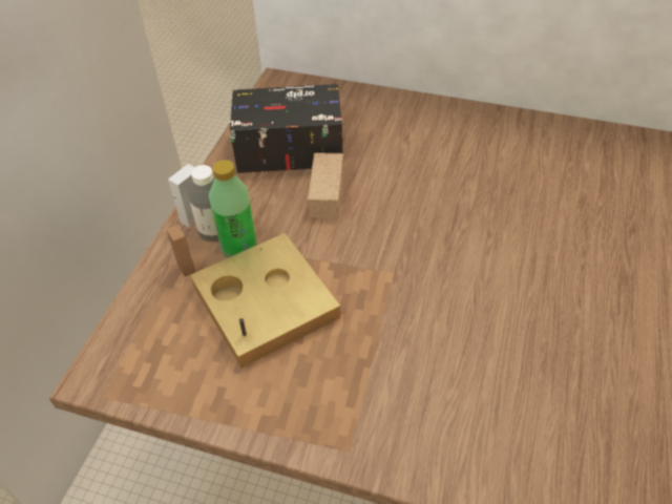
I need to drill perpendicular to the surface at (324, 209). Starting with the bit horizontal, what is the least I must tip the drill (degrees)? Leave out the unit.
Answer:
0
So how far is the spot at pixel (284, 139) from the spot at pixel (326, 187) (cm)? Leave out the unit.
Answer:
12
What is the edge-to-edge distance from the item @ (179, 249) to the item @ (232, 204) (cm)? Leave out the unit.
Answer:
5
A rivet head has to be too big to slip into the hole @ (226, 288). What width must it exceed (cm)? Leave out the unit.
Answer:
5
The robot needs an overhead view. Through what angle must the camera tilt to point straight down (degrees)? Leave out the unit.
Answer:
41
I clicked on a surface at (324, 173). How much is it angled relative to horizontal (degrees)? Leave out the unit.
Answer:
0
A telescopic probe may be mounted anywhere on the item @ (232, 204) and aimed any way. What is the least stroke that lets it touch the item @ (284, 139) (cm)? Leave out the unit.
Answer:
15
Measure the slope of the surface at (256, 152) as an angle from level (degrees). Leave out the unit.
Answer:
90
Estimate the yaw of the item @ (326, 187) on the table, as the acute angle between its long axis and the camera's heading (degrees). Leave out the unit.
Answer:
6
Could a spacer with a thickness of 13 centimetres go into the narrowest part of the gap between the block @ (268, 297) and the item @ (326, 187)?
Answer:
No.
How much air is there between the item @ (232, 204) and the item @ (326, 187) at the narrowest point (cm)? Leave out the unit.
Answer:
10
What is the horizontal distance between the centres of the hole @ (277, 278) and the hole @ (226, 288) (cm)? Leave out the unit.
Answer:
7
